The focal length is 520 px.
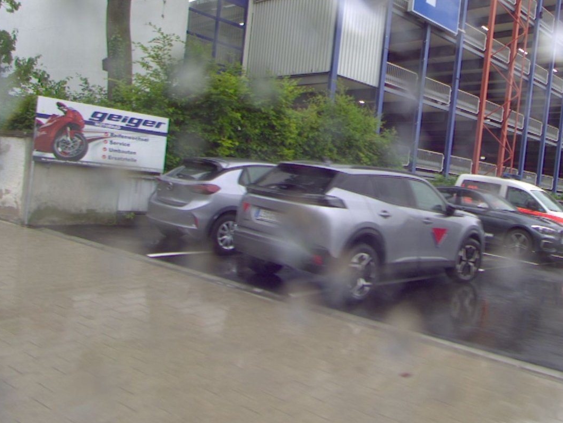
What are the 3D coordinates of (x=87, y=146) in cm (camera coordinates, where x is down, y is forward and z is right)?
(-107, 948, -323)

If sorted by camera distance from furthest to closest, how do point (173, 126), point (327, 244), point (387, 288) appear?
point (173, 126), point (387, 288), point (327, 244)

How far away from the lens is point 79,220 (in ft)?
31.8

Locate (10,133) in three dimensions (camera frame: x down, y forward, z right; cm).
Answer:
(-122, 923, -433)

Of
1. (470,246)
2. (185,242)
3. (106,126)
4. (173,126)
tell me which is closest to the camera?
(470,246)

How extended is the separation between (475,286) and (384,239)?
2.29m

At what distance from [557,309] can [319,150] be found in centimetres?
807

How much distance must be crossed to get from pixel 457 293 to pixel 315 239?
2.63 meters

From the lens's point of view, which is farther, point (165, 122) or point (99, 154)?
point (165, 122)

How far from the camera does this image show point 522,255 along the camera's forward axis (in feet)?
36.9

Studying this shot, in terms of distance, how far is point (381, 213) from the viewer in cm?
604

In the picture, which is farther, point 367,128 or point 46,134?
point 367,128

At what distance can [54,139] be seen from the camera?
362 inches

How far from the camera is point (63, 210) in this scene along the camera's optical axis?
9525mm

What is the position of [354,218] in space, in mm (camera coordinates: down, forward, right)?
(72, 5727, 809)

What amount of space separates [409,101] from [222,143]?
12.7 meters

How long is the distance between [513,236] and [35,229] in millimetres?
9498

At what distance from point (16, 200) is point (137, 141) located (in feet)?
6.91

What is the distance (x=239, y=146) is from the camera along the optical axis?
12.0m

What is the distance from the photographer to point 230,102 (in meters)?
11.4

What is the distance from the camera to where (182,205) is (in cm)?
809

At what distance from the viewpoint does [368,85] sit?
1959 cm
